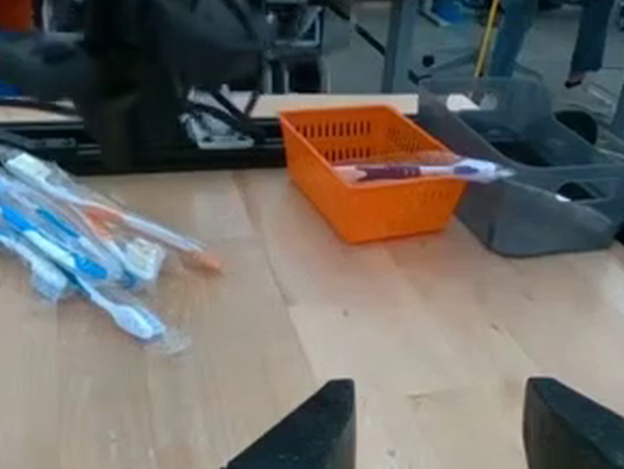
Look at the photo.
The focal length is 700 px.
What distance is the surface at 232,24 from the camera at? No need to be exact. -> 39 cm
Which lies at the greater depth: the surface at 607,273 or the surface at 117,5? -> the surface at 607,273
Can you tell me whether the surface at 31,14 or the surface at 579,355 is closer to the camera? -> the surface at 579,355
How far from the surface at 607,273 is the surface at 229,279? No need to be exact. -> 29 cm
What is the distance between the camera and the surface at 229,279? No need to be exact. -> 49 cm
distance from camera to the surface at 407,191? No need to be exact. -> 52 cm
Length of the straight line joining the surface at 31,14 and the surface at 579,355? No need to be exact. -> 234 cm
